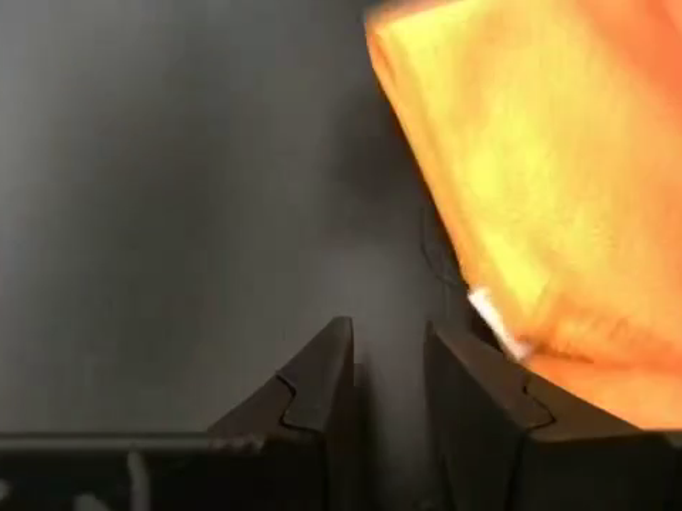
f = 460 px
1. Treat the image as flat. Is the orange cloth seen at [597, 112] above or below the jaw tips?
above
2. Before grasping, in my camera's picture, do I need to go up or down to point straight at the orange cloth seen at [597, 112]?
up
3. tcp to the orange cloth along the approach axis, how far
2.8 cm
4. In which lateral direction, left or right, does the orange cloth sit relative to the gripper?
right
